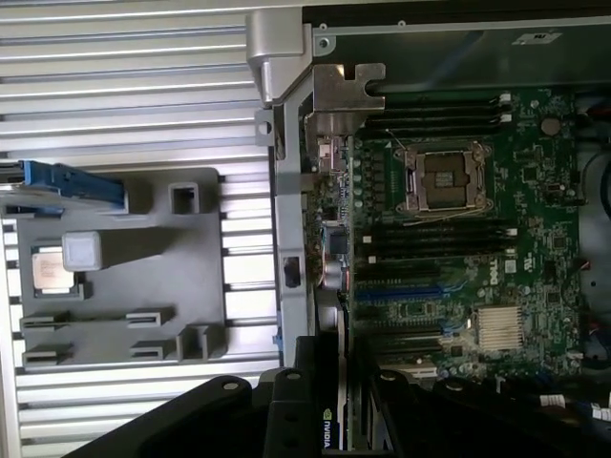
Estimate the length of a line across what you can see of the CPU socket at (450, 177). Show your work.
Physical span ≈ 8.1 cm
Edge pixels: (405, 179), (484, 177)
Apparent span = sqrt((484 - 405)^2 + (179 - 177)^2) = 79 px
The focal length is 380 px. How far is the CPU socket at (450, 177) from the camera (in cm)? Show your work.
Depth = focal length * physical span / apparent span = 380 * 8.1 / 79 = 39.0 cm
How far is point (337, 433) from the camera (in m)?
0.158
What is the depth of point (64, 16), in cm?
40.2
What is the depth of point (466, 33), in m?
0.247
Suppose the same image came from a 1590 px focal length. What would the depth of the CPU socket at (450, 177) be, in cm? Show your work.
Depth = focal length * physical span / apparent span = 1590 * 8.1 / 79 = 163.0 cm
